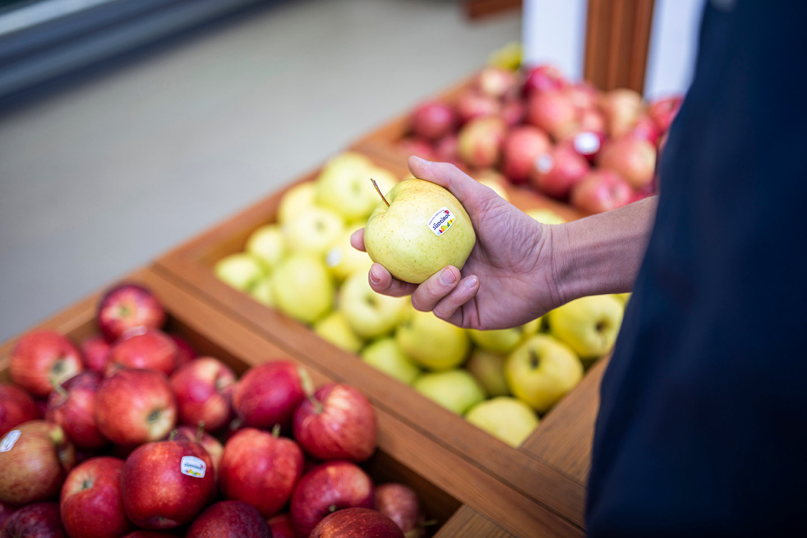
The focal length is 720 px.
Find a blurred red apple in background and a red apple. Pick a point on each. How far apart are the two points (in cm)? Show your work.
Blurred red apple in background: pixel (135, 407), depth ~ 60.5 cm
Red apple: pixel (166, 483), depth ~ 53.8 cm
Gap in the image plane ~ 6.5 cm
Depth gap = 60.5 - 53.8 = 6.7 cm
Total distance = sqrt(gap in the image plane**2 + depth gap**2) = sqrt(6.5**2 + 6.7**2) = 9.3 cm
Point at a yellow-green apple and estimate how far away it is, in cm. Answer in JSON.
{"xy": [419, 231], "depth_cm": 54.9}
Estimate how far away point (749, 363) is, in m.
0.343
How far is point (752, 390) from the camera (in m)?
0.347
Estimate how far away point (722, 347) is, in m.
0.345
